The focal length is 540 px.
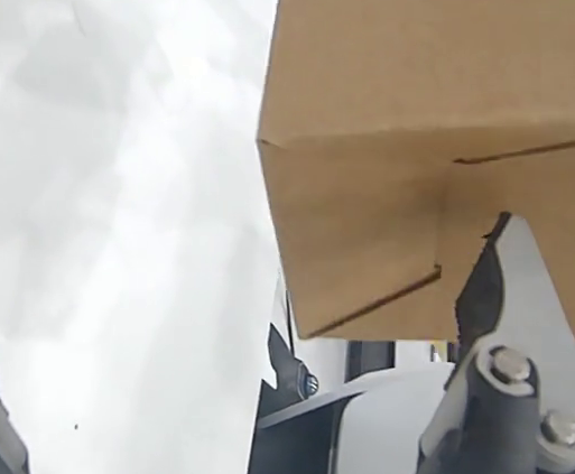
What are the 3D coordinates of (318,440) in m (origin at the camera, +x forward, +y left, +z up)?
(0.721, -0.039, -0.262)

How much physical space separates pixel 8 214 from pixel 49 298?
0.051 metres

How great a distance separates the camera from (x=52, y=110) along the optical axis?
0.294 metres

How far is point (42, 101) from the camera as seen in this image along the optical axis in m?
0.287

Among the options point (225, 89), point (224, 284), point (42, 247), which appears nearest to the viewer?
point (42, 247)

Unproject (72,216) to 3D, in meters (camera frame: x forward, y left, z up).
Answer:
(0.300, 0.125, 0.011)

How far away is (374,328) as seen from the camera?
6.33 inches

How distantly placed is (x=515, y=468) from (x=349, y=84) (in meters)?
0.072

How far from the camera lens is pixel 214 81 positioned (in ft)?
1.563

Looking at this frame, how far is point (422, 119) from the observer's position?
0.331 ft

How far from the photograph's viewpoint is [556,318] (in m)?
0.103

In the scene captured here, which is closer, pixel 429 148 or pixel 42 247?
pixel 429 148

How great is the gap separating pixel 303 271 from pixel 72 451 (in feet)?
0.692

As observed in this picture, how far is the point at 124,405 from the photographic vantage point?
31.9cm

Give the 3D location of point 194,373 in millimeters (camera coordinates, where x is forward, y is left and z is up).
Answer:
(388, 67, -98)

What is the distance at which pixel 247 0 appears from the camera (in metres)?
0.562

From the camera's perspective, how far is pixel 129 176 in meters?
0.352

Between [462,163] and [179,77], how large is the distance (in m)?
0.360

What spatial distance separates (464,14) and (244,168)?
0.397 meters

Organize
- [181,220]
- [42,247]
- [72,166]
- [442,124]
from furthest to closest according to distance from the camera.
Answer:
[181,220] > [72,166] > [42,247] > [442,124]

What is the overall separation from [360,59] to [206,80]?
1.225ft

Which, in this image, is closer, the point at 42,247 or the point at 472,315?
the point at 472,315

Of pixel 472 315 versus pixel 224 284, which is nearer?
pixel 472 315
